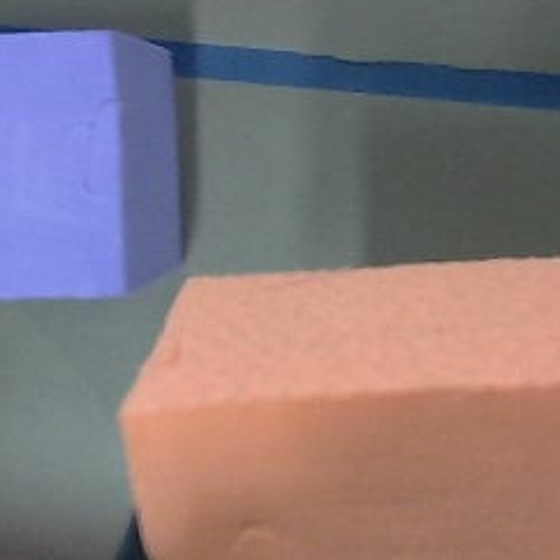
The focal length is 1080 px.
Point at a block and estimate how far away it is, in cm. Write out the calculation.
Pixel: (28, 167)
Edges: (22, 35), (33, 297)
Size in the image = √((33 - 22)² + (297 - 35)²) = 262 px
Physical size ≈ 6.0 cm
Depth = focal length × physical size / size in the image = 1080 × 6.0 / 262 = 24.7 cm
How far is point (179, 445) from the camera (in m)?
0.114
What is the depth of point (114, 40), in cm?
24.7
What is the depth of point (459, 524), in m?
0.117
